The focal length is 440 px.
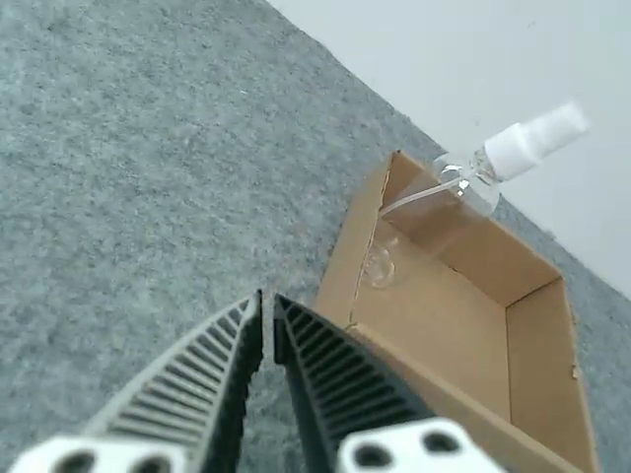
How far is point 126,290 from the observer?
22.6 centimetres

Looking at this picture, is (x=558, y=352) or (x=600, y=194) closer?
(x=558, y=352)

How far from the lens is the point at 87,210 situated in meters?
0.239

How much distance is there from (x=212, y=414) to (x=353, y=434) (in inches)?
1.06

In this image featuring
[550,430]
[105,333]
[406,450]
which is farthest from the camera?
[550,430]

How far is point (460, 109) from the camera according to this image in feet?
1.640

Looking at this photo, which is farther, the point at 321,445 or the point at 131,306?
the point at 131,306

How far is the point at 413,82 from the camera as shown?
0.496m

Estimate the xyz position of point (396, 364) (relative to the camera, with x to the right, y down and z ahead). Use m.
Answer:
(0.042, 0.062, 0.228)

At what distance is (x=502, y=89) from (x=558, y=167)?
112 mm

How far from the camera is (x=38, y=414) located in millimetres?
180

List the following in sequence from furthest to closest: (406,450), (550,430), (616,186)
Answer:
1. (616,186)
2. (550,430)
3. (406,450)

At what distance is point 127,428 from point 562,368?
322mm

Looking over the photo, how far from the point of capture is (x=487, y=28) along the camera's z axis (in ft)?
1.429

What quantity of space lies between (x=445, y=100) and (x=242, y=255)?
339 millimetres

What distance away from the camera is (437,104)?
0.504m

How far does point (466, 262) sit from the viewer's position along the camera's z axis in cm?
39.4

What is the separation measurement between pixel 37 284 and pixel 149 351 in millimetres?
59

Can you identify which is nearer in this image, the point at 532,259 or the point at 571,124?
the point at 571,124

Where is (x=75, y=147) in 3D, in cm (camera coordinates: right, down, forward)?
(-13.5, -5.4, 25.4)

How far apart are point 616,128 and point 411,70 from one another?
8.49 inches

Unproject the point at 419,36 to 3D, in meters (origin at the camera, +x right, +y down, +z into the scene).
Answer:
(0.109, -0.213, 0.464)

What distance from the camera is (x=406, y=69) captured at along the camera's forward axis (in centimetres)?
48.9
